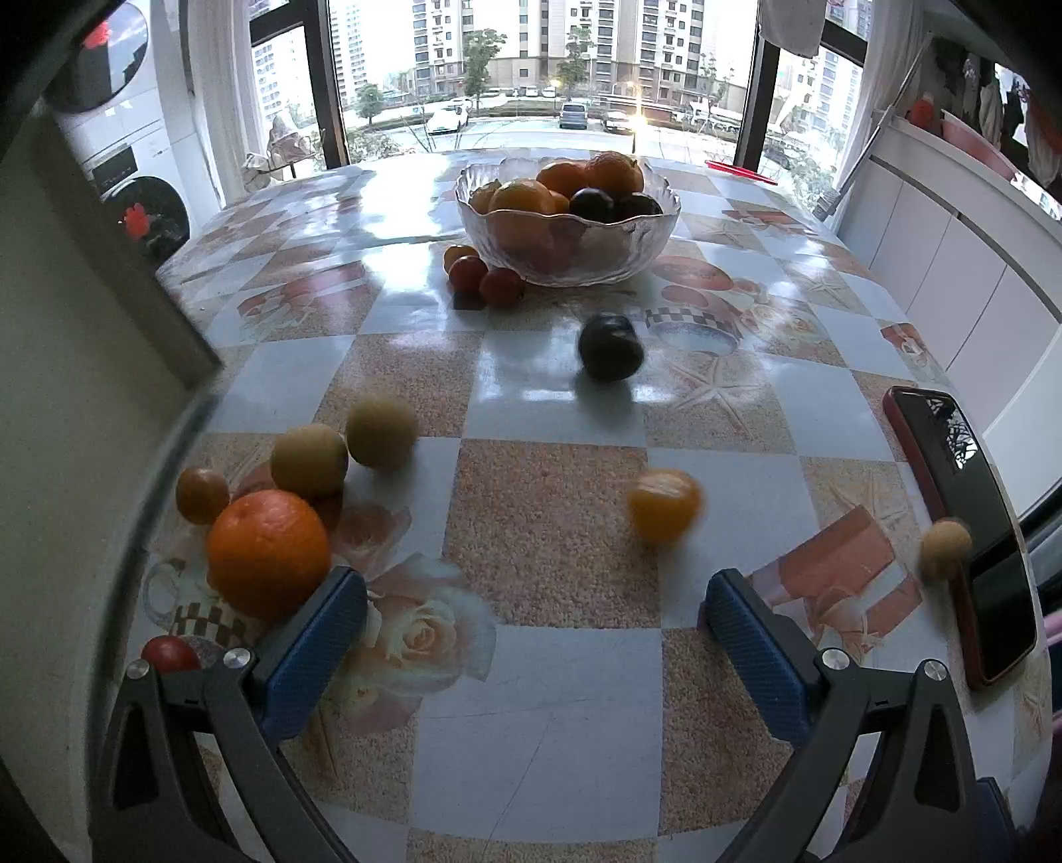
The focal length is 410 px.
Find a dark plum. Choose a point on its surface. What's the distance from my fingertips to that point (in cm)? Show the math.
Where the fingertips would meet: at (534, 561), depth ≈ 13.1 cm
Dark plum: at (610, 346), depth ≈ 14.9 cm
Forward = object depth - fingertip depth = 14.9 - 13.1 = 1.8 cm
Right of the fingertips ≈ 2.9 cm
Down from the fingertips ≈ -7.6 cm
Straight-line distance = √(forward² + right² + down²) = √(1.8² + 2.9² + (-7.6)²) = 8.3 cm
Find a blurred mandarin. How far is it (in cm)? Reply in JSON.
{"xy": [664, 504], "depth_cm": 11.3}
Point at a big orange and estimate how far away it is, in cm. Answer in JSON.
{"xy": [268, 552], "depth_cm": 9.1}
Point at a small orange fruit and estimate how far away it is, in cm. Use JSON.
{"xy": [202, 493], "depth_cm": 11.0}
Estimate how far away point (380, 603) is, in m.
0.11
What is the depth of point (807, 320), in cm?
20.0
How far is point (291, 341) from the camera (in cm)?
18.5
